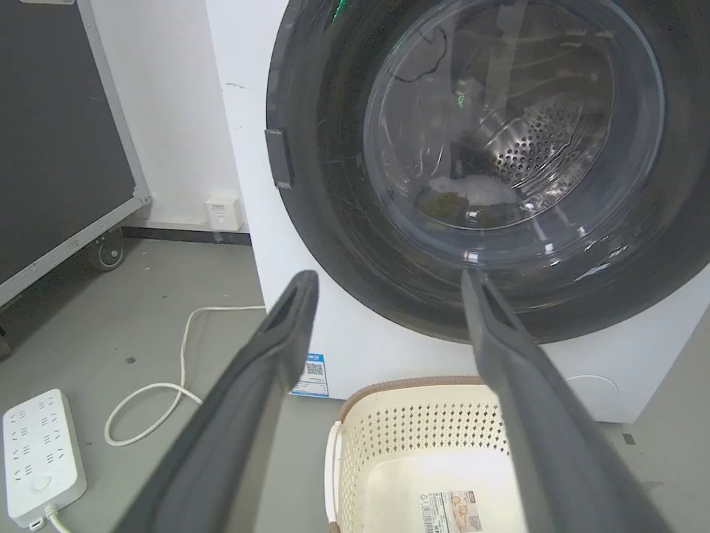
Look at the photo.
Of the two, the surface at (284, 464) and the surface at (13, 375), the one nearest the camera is the surface at (284, 464).
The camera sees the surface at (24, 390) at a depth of 77.2 centimeters.
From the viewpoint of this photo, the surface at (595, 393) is 53.6 centimeters away.
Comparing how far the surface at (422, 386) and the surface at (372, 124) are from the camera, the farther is the surface at (422, 386).
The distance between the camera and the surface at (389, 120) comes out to 40.0 centimeters.
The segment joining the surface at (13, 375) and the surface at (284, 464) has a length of 64.7 centimeters.
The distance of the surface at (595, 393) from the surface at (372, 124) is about 53.0 centimeters.
